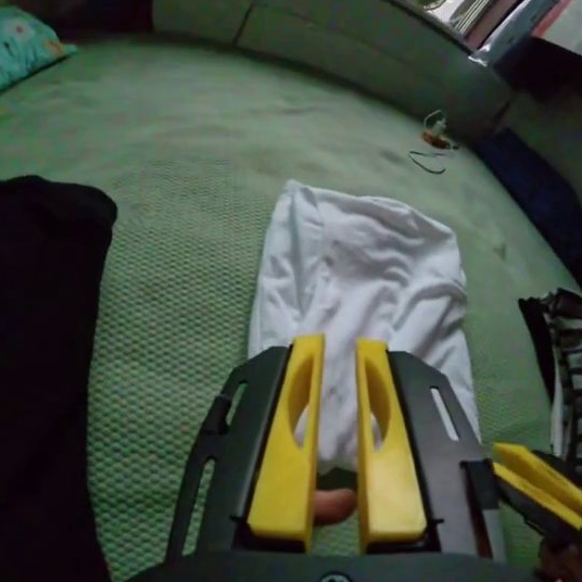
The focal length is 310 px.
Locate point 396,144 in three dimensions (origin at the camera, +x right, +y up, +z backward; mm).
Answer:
(336, 512, -958)

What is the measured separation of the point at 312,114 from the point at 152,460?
3.060 feet

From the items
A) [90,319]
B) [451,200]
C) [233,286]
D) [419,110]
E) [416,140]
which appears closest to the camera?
[90,319]

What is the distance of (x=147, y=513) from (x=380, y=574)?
24.3 centimetres

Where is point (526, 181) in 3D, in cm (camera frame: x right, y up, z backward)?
(112.0, 61.3, -120.3)

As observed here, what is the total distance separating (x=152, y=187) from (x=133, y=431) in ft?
1.062

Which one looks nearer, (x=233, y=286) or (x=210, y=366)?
(x=210, y=366)

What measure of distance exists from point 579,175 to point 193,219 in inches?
70.20

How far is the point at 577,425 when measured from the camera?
0.325 metres

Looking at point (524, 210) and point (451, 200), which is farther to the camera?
point (524, 210)

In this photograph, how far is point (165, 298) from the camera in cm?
31.2

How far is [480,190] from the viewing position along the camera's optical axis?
3.394 feet

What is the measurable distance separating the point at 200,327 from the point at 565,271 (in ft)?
4.623

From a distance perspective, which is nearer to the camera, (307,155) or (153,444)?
(153,444)

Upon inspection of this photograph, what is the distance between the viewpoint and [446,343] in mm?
369

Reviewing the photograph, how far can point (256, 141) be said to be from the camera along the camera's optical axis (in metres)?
0.593

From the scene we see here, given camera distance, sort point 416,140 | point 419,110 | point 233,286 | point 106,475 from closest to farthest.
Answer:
point 106,475
point 233,286
point 416,140
point 419,110

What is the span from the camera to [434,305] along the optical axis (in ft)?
1.262

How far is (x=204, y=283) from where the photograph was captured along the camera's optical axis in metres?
0.339

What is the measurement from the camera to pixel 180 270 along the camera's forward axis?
13.29 inches

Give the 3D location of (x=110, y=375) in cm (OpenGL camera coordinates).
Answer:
(-16.7, -6.7, -24.8)

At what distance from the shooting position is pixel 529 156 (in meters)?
1.263

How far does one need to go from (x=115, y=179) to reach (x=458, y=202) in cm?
86.7
